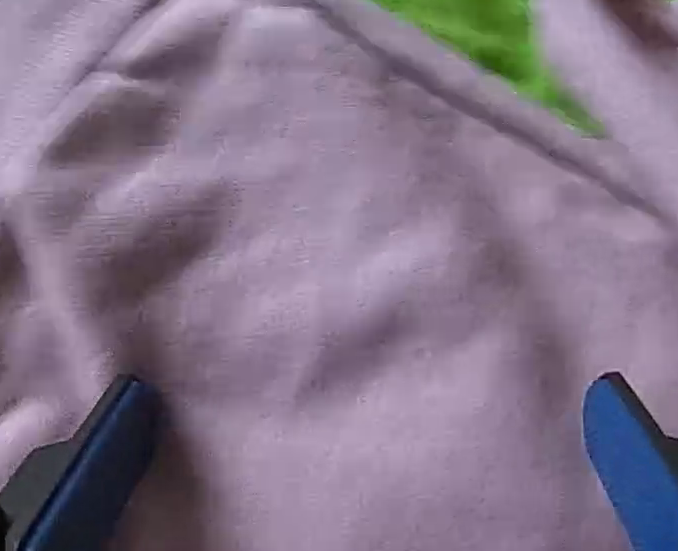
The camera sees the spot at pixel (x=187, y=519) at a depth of 0.107 metres.
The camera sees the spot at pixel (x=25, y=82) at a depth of 0.133 metres.
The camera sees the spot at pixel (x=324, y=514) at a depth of 0.108 metres.
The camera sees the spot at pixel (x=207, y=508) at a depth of 0.108 metres.
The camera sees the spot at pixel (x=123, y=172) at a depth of 0.128 metres.
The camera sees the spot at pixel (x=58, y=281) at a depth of 0.117 metres.
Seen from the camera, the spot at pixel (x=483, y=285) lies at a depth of 0.131 metres.
